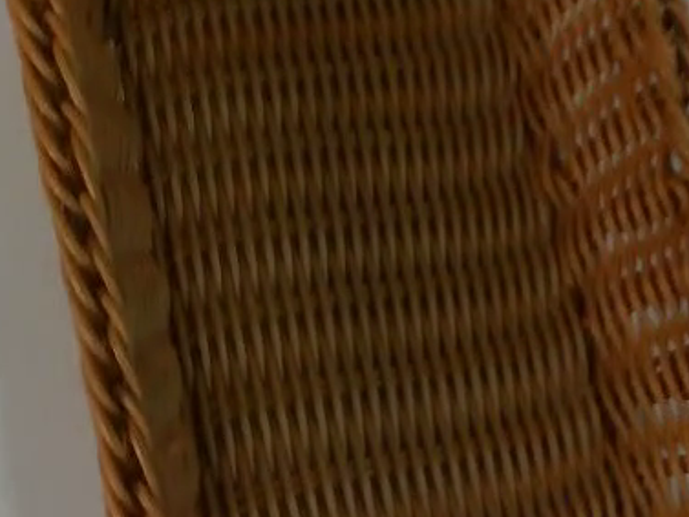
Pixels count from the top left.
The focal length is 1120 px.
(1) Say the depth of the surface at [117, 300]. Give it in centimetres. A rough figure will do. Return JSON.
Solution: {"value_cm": 27}
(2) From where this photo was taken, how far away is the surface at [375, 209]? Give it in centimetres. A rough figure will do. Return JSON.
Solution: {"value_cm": 35}
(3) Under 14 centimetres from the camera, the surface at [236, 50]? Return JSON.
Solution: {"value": false}
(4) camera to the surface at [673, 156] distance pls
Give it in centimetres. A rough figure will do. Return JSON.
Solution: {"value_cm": 33}
